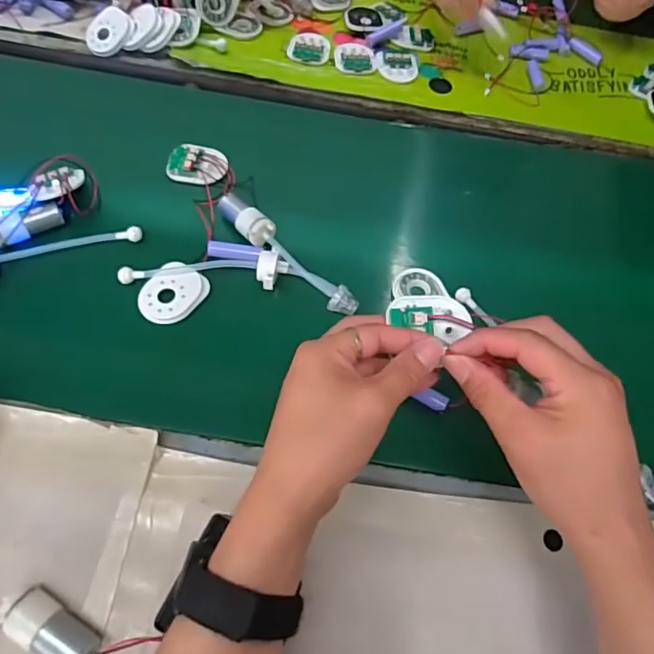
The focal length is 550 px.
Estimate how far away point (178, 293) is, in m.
0.461
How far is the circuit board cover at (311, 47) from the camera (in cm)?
66.2
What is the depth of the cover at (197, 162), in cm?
54.6
